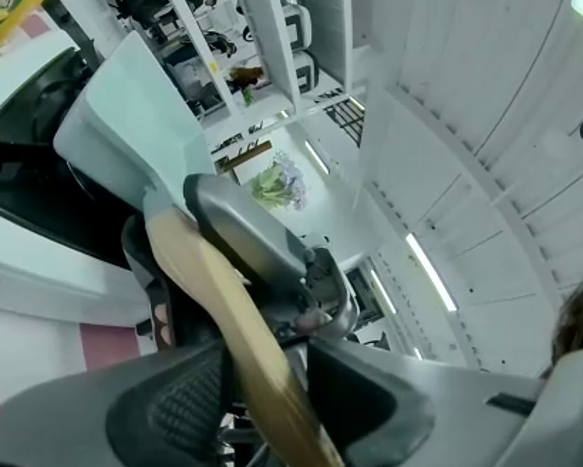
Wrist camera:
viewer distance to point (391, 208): 3.8 meters.
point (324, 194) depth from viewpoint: 5.1 meters.
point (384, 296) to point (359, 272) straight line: 0.9 meters.
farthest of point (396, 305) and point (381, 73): Point (396, 305).
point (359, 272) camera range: 5.2 meters.
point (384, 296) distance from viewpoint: 4.9 meters.
